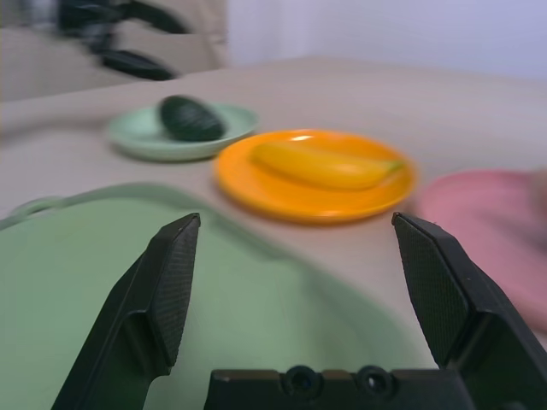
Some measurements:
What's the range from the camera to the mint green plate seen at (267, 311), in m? 0.201 meters
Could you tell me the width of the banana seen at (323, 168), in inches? 1.4 inches
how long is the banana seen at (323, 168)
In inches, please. 5.4 inches
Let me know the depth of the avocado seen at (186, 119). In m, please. 0.391 meters
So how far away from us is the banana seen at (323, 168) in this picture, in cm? 32.0 centimeters
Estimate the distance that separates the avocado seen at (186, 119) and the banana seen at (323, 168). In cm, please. 17.6 centimeters
